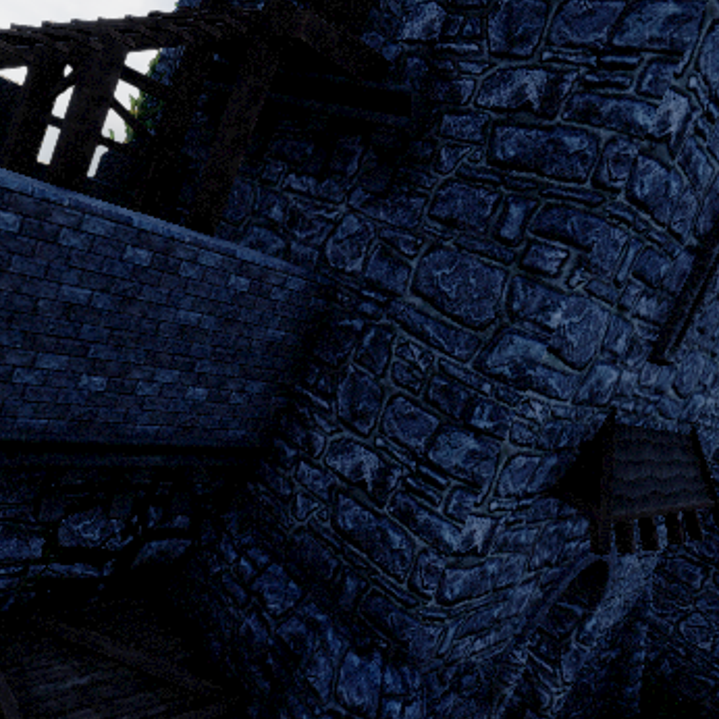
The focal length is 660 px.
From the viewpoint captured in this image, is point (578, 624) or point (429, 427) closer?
point (429, 427)

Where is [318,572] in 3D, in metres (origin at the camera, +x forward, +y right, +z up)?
(8.95, -0.58, -2.77)

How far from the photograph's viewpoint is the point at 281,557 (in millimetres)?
9269

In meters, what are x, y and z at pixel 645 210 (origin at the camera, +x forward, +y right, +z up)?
(7.76, 3.04, 1.65)

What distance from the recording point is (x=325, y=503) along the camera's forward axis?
9011 mm

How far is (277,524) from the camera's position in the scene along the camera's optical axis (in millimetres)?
9460

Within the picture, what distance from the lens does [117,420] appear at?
7.45 meters

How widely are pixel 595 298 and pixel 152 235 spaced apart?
4.86 m

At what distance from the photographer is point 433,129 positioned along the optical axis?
866cm

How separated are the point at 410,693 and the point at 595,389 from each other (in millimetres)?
4240

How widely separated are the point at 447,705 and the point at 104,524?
16.5 ft

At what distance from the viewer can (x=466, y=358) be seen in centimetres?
806

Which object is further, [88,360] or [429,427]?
[429,427]

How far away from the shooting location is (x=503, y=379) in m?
7.79

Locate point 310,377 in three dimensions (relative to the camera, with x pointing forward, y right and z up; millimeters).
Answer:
(9398, -723, -229)

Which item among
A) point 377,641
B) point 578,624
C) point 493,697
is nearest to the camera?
point 377,641

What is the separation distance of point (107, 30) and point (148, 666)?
24.7 ft

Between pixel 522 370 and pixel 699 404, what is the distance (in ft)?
21.5

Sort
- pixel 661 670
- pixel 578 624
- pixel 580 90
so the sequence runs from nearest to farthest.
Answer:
1. pixel 580 90
2. pixel 578 624
3. pixel 661 670

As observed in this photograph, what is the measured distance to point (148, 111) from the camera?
493 inches

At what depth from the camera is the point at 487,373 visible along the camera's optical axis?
7893mm

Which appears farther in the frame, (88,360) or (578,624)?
(578,624)

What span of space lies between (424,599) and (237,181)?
22.6 feet
